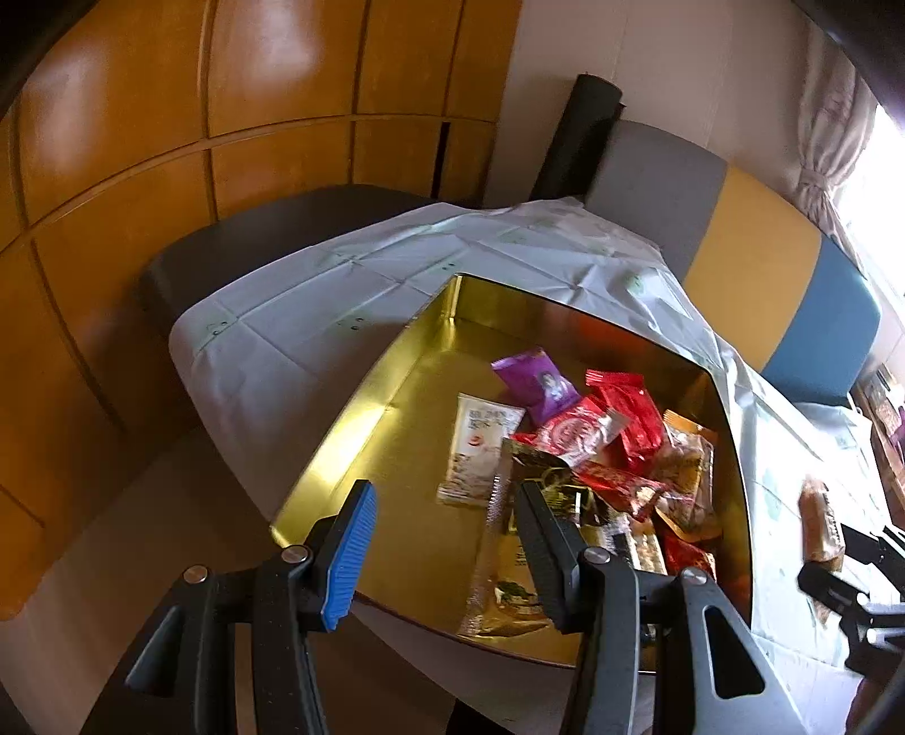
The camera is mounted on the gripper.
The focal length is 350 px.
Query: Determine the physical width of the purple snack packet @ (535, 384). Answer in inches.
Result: 1.6 in
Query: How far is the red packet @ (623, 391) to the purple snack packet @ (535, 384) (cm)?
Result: 8.9 cm
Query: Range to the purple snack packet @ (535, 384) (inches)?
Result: 10.0 in
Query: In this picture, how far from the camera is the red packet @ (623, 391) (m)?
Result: 0.274 m
